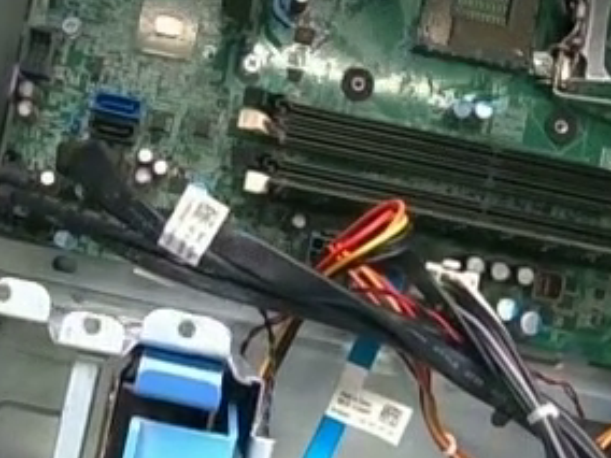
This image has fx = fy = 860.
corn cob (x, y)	Not in the image.
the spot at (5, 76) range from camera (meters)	0.286
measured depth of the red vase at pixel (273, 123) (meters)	No red vase in this image.
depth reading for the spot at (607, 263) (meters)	0.316
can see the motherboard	Yes.
